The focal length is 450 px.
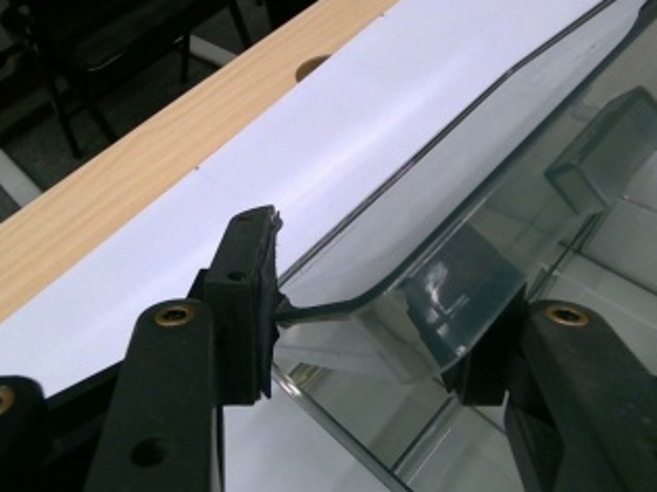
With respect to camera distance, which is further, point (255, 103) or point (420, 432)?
point (255, 103)

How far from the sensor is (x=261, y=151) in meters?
0.288

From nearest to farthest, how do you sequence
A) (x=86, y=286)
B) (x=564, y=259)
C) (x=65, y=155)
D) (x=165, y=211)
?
(x=564, y=259) < (x=86, y=286) < (x=165, y=211) < (x=65, y=155)

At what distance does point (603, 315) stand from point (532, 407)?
164mm

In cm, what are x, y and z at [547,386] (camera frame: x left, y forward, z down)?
(-2.9, 6.1, 1.9)

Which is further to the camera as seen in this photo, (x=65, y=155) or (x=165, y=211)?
(x=65, y=155)

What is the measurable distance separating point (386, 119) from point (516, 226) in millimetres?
234

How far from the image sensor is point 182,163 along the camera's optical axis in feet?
1.056

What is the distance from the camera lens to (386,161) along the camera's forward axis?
273mm

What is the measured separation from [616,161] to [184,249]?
0.214 metres

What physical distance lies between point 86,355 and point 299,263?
0.374 feet

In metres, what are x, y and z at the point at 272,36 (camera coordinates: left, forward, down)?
(0.052, 0.409, -0.192)

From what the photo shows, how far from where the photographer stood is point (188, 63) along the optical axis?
56.08 inches

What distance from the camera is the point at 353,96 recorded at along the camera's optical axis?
1.020ft

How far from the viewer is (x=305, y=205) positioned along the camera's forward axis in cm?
25.9

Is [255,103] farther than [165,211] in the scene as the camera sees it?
Yes

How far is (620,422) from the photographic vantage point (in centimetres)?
5.0

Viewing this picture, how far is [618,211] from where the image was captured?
0.193 m

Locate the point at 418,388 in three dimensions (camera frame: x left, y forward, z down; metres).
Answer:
(-0.038, 0.192, 0.060)

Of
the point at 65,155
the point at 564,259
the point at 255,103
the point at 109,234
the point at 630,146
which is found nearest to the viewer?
the point at 630,146

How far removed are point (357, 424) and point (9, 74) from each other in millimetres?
1884

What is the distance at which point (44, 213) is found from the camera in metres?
0.304

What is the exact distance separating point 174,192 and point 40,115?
147.5cm
